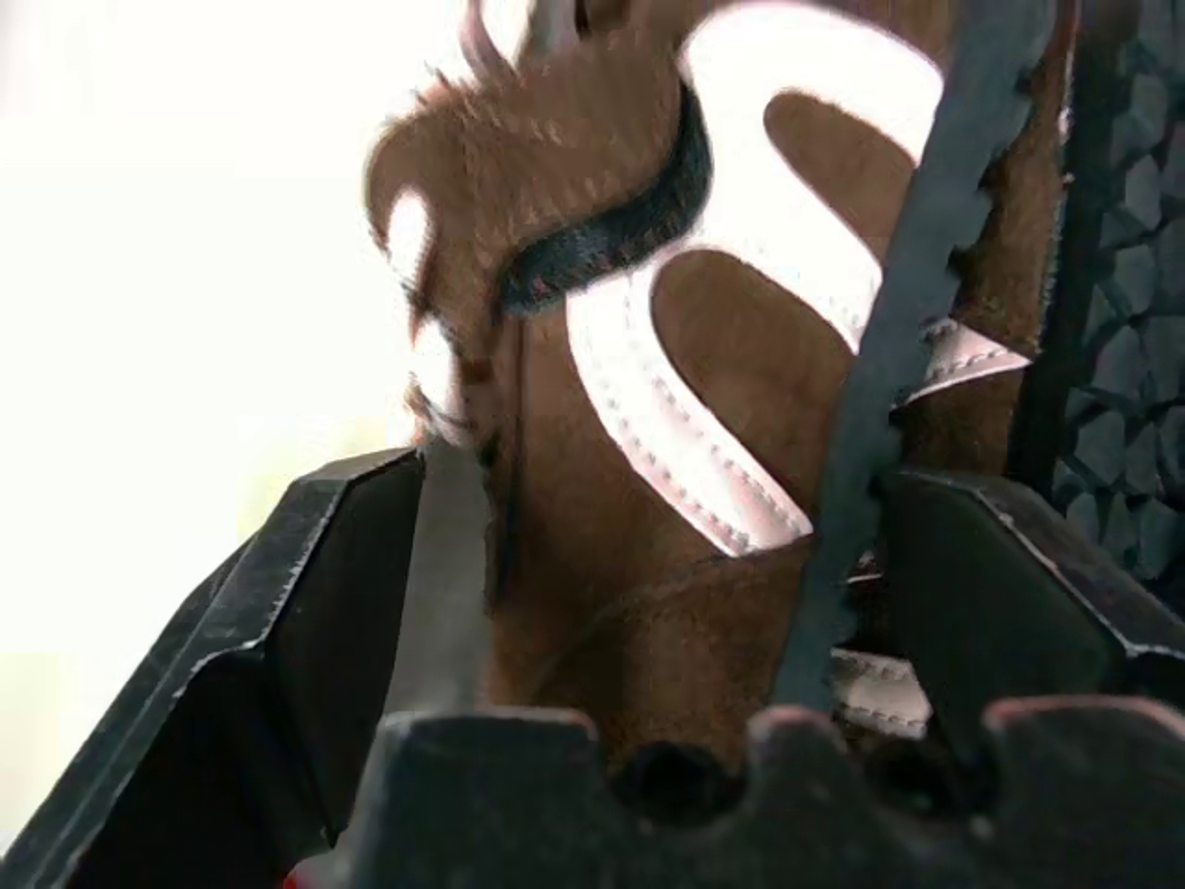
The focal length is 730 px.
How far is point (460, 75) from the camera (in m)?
0.104
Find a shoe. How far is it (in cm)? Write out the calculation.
Position in the image: (676, 236)
Endpoints: (410, 382), (1019, 382)
Apparent size = 1019 − 410 = 609 px
True size ≈ 8.7 cm
Depth = focal length × true size / apparent size = 730 × 8.7 / 609 = 10.4 cm
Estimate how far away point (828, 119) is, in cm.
10.1
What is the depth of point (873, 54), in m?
0.103
